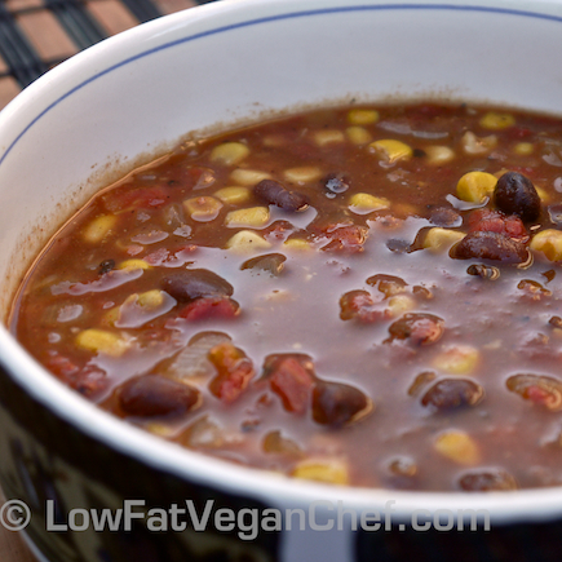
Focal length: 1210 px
**How much distance separates the camera from the diced tomato located at 230,372?
A. 0.323 m
B. 0.194 m
C. 0.069 m
D. 0.116 m**
B.

**Which object, the spot at pixel 302,288 or the yellow corn kernel located at 323,470, has more distance to the camera?
A. the spot at pixel 302,288
B. the yellow corn kernel located at 323,470**
A.

**Camera distance of the black bean located at 156,397?
A. 0.184 m
B. 0.348 m
C. 0.097 m**
A.

**Which of the spot at pixel 447,424 or the spot at pixel 177,83 is the shorter distance from the camera?
A. the spot at pixel 447,424
B. the spot at pixel 177,83**
A.

**Quick one: depth of the spot at pixel 82,211?
A. 0.232 m
B. 0.451 m**
A.

